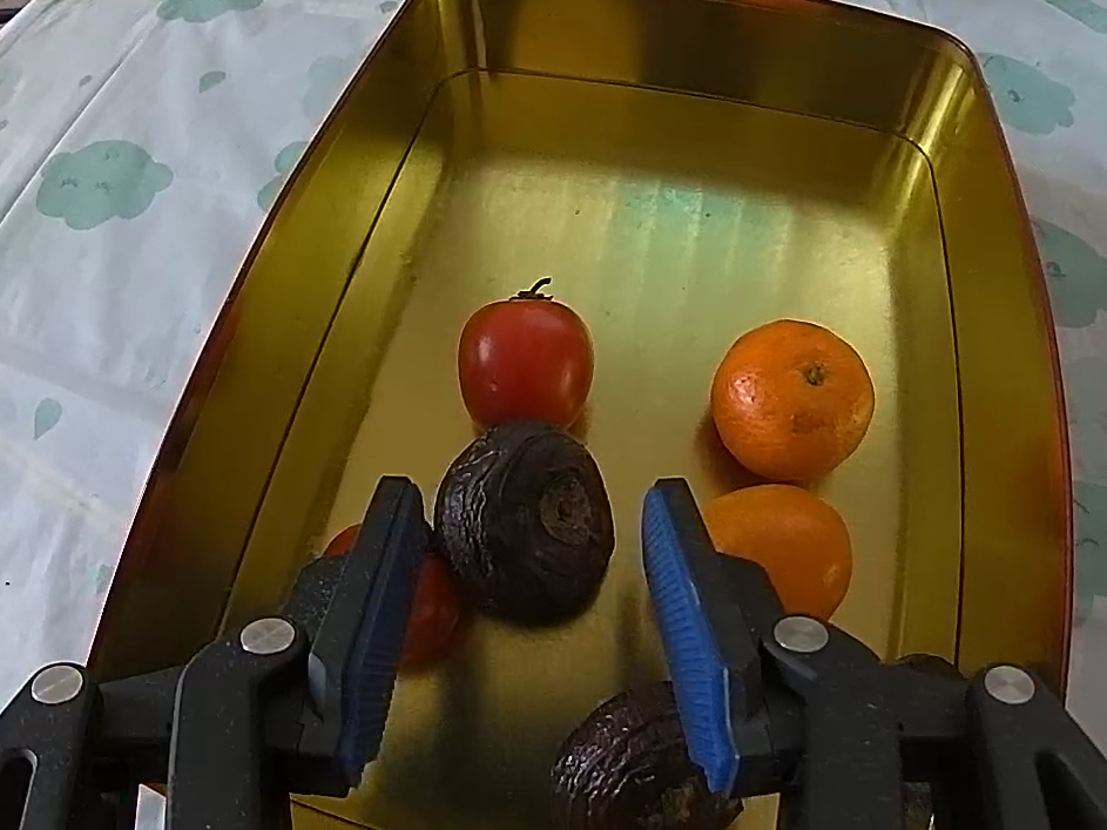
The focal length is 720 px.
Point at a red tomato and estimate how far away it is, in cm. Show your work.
Location: (525, 355)
Edges: (458, 353), (592, 353)
Size in pixels = 592 - 458 = 134 px
Actual size ≈ 3.0 cm
Depth = focal length × actual size / size in pixels = 720 × 3.0 / 134 = 16.1 cm
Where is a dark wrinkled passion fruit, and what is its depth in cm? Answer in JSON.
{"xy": [525, 519], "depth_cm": 13.4}
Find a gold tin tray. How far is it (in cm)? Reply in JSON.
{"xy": [714, 159], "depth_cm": 22.5}
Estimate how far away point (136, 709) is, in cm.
6.6
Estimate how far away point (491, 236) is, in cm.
21.2
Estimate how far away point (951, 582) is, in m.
0.148
